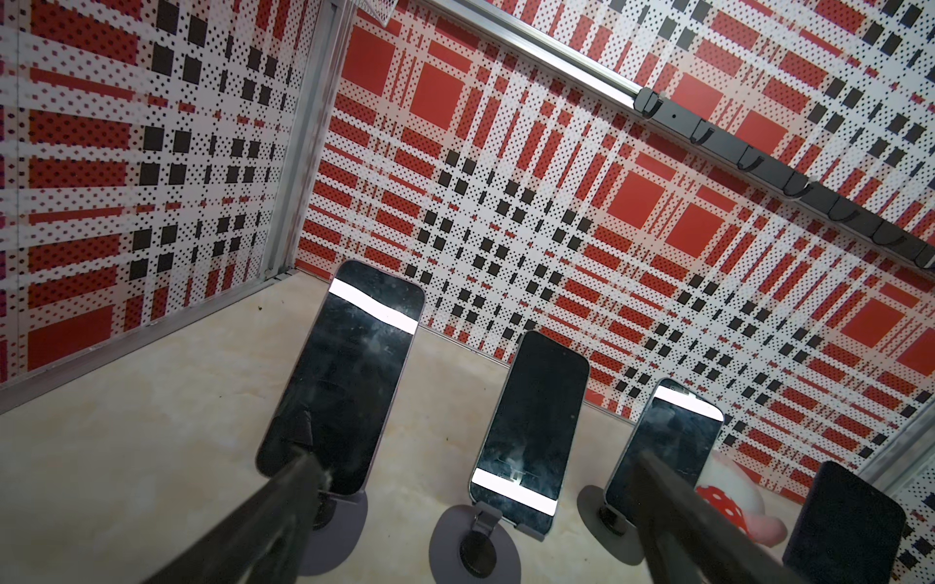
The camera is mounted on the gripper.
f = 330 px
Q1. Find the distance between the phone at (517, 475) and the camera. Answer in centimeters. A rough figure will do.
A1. The phone at (517, 475) has a depth from the camera of 26 cm.

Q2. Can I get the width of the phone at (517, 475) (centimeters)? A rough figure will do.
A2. The real-world width of the phone at (517, 475) is close to 7 cm.

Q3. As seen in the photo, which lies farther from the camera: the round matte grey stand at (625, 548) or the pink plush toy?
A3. Comparing the pink plush toy and the round matte grey stand at (625, 548), the more distant object is the pink plush toy.

